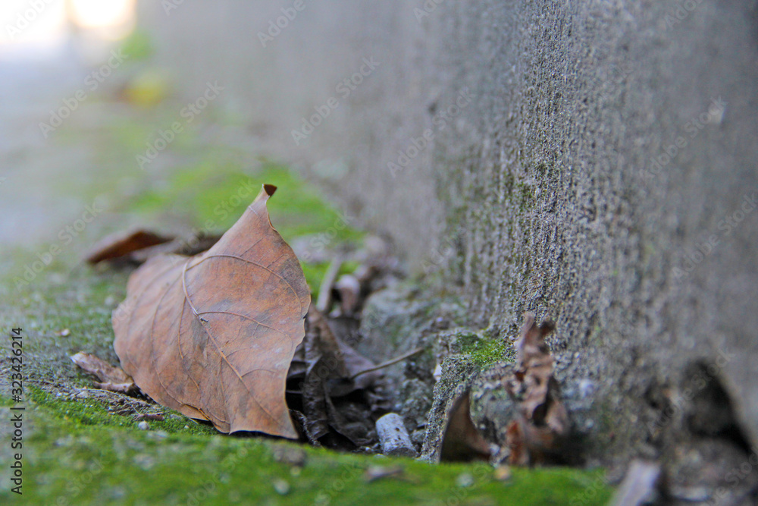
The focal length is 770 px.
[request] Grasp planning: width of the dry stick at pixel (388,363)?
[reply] 0.2 cm
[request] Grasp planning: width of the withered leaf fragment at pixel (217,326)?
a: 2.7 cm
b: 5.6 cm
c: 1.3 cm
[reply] b
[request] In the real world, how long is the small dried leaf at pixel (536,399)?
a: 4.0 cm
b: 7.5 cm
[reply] a
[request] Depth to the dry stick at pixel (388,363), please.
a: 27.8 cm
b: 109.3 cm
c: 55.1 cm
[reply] a
